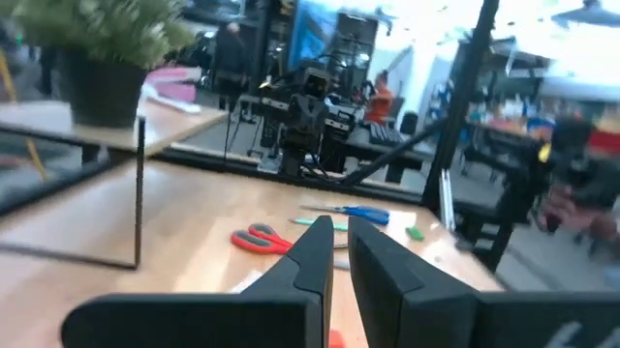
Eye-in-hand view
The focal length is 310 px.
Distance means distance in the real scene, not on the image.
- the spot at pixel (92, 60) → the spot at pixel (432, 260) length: 21.6 inches.
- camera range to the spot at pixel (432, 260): 21.1 inches.
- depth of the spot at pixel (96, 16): 11.3 inches.
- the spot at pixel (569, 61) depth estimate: 135.4 inches.
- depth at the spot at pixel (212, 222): 20.1 inches.
